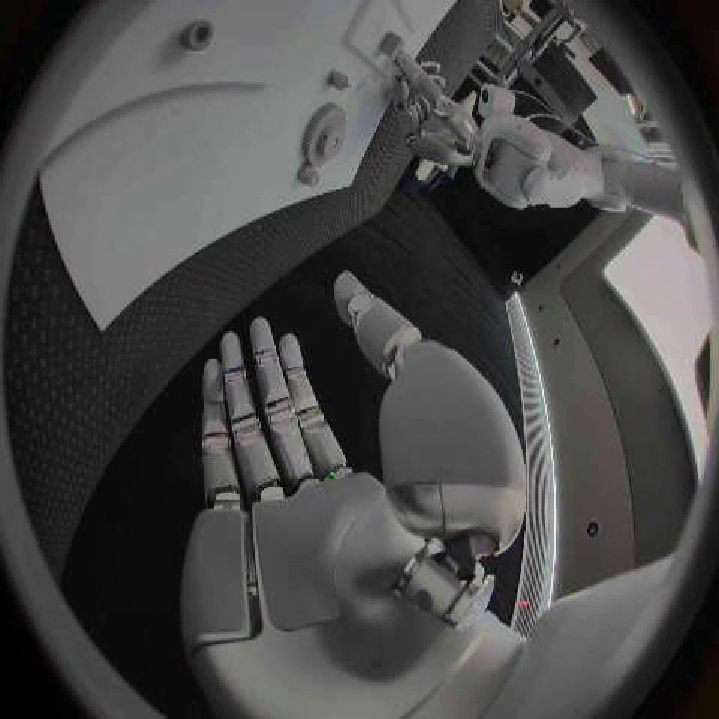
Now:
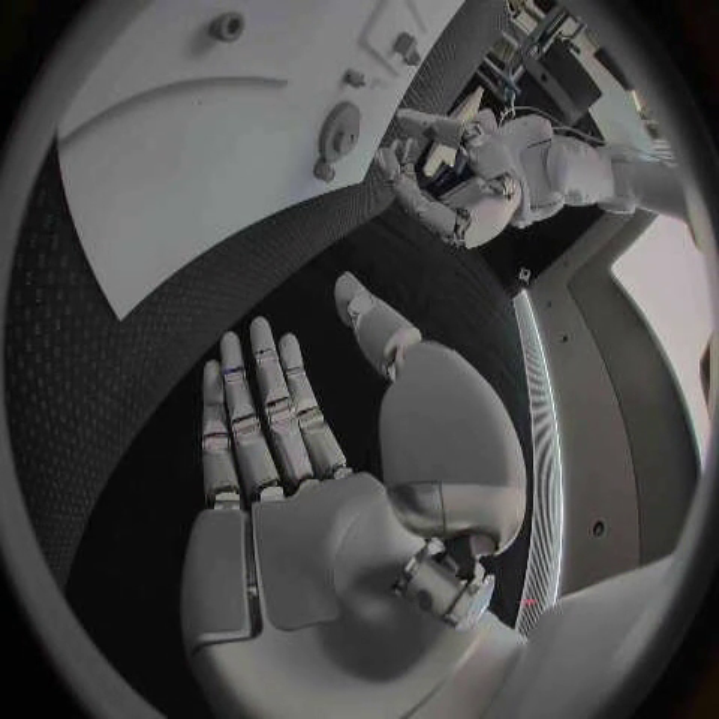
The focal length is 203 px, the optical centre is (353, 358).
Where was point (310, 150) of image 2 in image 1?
[294, 154]
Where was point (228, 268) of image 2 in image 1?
[216, 271]
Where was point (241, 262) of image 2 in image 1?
[229, 266]
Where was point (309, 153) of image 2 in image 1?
[292, 157]
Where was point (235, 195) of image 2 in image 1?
[222, 200]
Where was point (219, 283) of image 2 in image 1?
[207, 286]
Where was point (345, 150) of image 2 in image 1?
[330, 153]
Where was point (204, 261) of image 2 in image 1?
[192, 264]
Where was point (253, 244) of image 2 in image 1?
[241, 248]
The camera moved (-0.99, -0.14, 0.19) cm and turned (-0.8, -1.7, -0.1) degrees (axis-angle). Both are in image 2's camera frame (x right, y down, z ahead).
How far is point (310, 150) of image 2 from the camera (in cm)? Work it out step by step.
Match in image 1: (294, 154)
Lens distortion: too large to triangulate
Depth by eye: about 16.1 cm
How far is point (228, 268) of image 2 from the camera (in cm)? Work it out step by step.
Match in image 1: (216, 271)
Lens distortion: too large to triangulate
Depth by eye: about 18.5 cm
